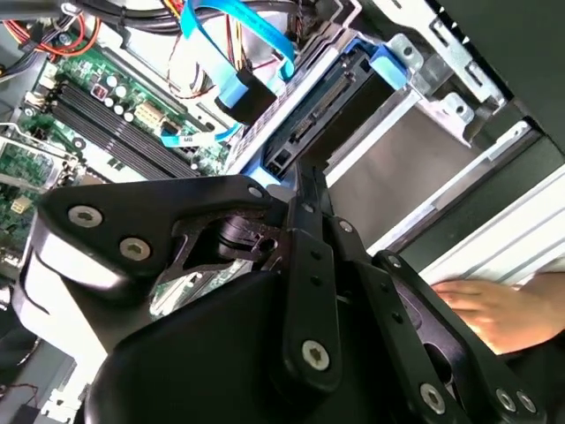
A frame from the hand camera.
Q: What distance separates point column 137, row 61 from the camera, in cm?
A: 28.5 cm.
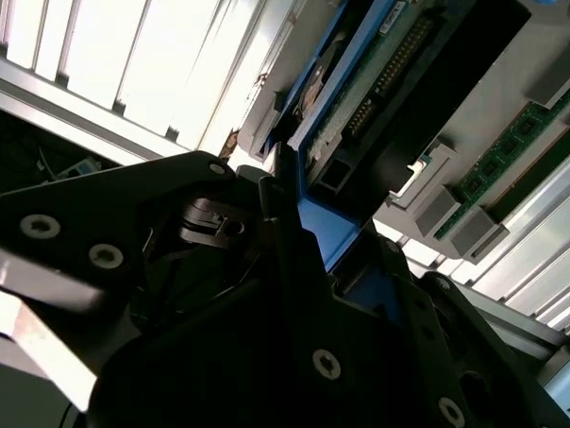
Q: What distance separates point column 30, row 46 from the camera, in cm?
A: 23.6 cm.
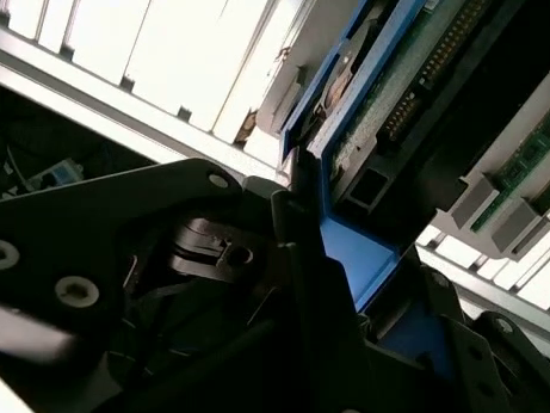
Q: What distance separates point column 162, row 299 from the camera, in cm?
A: 10.1 cm.
